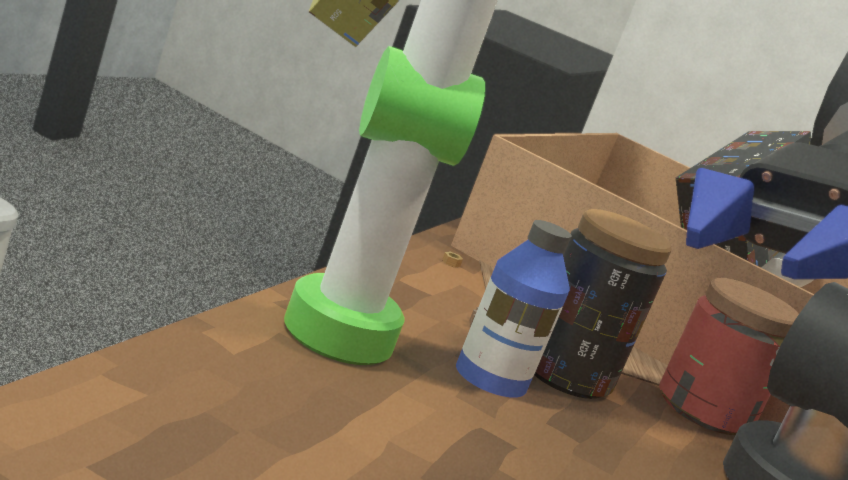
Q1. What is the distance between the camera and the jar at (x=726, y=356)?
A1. 972 mm

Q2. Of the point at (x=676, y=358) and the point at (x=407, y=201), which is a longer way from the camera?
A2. the point at (x=676, y=358)

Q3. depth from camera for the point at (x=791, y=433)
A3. 898 mm

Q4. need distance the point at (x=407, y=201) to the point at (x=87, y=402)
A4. 265 mm

